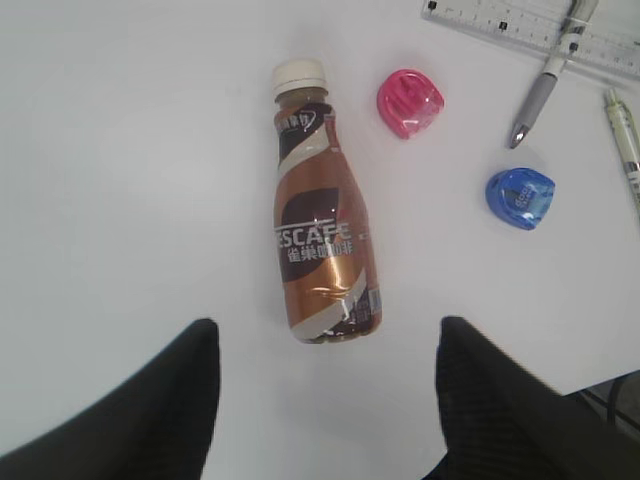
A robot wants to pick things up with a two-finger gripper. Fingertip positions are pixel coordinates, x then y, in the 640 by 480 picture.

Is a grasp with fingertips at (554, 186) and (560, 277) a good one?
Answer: No

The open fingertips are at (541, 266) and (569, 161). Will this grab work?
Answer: No

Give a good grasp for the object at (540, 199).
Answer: [[510, 154], [518, 245]]

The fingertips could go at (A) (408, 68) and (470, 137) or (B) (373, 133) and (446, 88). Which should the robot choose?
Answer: B

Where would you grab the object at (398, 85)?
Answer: [[375, 68], [434, 140]]

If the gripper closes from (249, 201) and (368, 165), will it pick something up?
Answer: Yes

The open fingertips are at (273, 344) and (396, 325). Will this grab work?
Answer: No

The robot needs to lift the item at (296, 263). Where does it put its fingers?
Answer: [[254, 207], [378, 191]]

